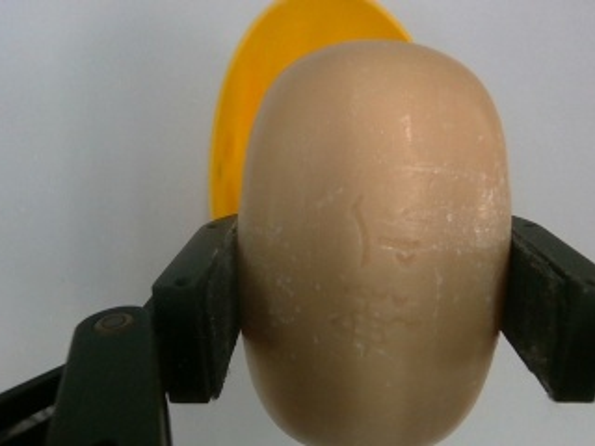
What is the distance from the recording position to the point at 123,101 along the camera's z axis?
0.575ft

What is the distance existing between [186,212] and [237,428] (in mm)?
97

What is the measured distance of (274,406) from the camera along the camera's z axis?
79 mm

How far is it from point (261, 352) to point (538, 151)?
165mm

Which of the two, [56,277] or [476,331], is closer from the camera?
[476,331]

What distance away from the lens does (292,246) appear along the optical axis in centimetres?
6.7

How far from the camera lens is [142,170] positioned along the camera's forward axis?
0.577ft

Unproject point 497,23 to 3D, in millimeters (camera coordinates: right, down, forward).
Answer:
(91, -91, 175)

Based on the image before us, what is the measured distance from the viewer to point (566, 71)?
175 mm

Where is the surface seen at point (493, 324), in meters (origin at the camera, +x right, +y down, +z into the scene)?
(0.036, 0.019, 0.072)

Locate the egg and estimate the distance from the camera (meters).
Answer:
(372, 242), 0.064 meters

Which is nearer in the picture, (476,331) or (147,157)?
(476,331)

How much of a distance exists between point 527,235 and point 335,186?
42 mm

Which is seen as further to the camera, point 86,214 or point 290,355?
point 86,214

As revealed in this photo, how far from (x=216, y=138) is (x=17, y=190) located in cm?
8.4

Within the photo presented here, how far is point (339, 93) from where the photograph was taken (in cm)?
6.5

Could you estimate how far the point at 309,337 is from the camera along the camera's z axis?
0.069 meters

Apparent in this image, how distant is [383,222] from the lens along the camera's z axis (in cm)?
6.4
